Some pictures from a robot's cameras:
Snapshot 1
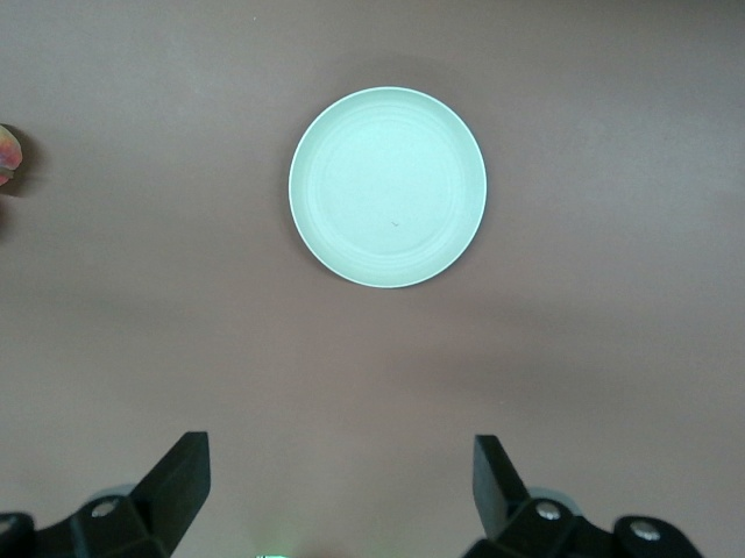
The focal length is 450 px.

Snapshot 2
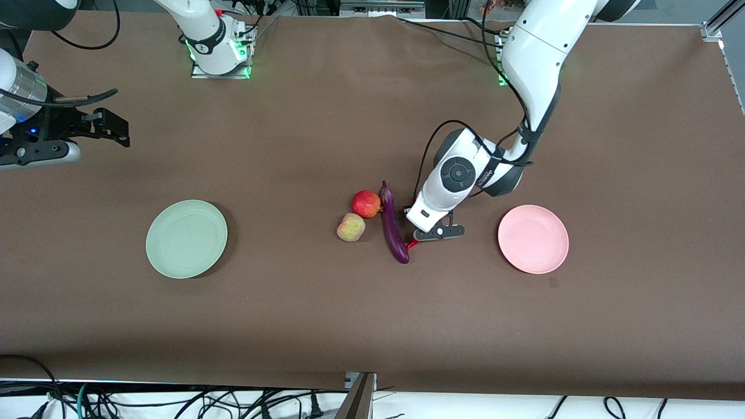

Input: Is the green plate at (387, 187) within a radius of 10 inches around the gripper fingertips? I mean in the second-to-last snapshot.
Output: no
